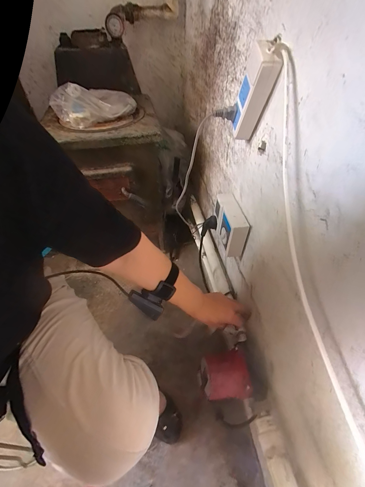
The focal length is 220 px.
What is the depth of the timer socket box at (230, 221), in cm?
52.7
